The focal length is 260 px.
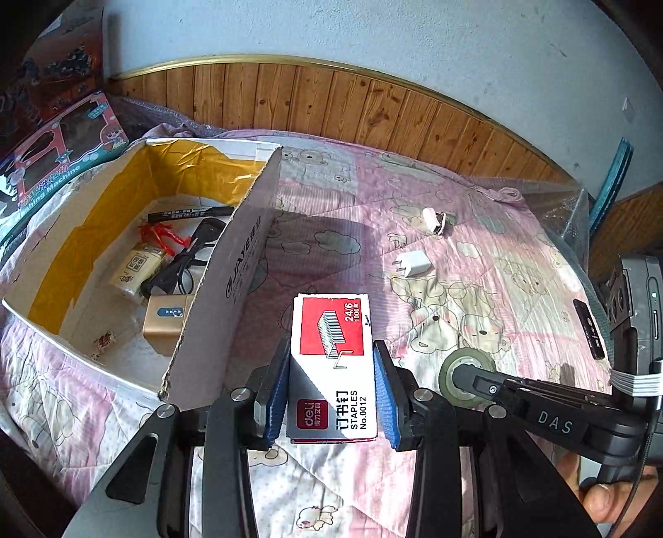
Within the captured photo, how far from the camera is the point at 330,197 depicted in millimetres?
445

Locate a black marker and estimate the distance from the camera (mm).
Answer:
[190, 213], 322 mm

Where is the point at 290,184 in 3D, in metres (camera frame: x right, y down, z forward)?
(-0.077, -0.181, 0.451)

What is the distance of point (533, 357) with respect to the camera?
0.986ft

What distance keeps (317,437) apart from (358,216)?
1.241ft

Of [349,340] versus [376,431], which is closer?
[376,431]

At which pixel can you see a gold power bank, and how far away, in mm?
(168,316), 194 mm

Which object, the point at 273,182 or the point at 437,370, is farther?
the point at 273,182

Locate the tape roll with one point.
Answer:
[472, 354]

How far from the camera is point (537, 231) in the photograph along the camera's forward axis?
57.8cm

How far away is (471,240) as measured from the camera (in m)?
0.46

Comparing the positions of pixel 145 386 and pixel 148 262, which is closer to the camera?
pixel 145 386

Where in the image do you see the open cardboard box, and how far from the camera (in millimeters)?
[232, 265], 198 millimeters

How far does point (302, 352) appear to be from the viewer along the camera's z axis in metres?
0.11

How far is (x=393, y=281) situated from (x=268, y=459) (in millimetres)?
268

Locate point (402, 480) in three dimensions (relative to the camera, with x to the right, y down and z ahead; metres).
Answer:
(0.067, 0.189, 0.179)

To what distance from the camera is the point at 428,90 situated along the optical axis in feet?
1.57

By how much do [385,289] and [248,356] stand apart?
19.2 cm

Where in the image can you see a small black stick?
[588,327]

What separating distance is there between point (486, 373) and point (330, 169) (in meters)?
0.50

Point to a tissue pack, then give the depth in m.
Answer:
[136,271], 0.237 m

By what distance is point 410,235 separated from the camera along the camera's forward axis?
16.43 inches

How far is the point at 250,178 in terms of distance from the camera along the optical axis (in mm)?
330
